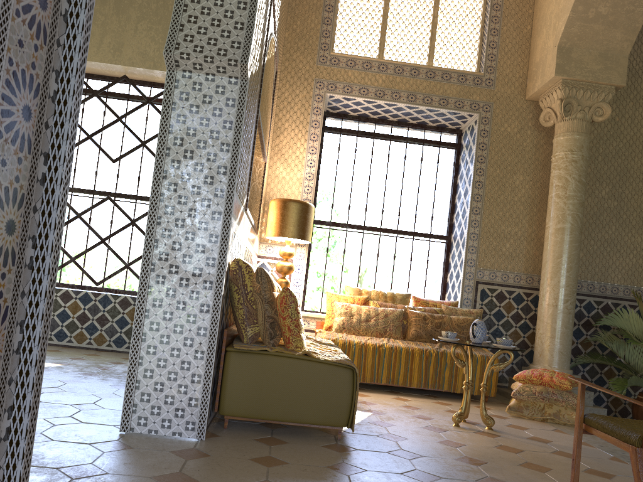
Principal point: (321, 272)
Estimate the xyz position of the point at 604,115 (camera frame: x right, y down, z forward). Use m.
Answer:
(4.70, -2.60, 9.23)

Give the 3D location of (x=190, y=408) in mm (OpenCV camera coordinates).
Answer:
(-1096, 1141, 4656)

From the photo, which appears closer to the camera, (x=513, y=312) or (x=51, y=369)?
(x=51, y=369)

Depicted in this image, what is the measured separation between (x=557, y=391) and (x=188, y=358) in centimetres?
526

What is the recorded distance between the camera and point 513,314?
998 centimetres

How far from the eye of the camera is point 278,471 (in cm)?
408

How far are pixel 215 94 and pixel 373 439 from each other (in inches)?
139

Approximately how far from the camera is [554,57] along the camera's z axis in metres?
9.14

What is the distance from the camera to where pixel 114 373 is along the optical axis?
7448mm

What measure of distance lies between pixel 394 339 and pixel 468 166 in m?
3.67

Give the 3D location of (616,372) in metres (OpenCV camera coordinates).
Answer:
(5.33, 1.82, 10.05)

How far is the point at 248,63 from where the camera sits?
465 cm

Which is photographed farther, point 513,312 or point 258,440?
point 513,312

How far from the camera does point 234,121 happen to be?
4.76 meters

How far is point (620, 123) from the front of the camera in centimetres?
1027

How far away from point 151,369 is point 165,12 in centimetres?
760

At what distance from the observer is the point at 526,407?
24.8 ft

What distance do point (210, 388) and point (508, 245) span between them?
704 centimetres

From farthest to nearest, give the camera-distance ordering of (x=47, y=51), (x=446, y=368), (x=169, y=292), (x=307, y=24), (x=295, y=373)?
(x=307, y=24), (x=446, y=368), (x=295, y=373), (x=169, y=292), (x=47, y=51)

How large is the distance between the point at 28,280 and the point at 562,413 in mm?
7527

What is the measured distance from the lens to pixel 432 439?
225 inches

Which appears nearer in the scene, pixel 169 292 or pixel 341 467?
pixel 341 467

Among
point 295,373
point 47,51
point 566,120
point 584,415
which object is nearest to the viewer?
point 47,51
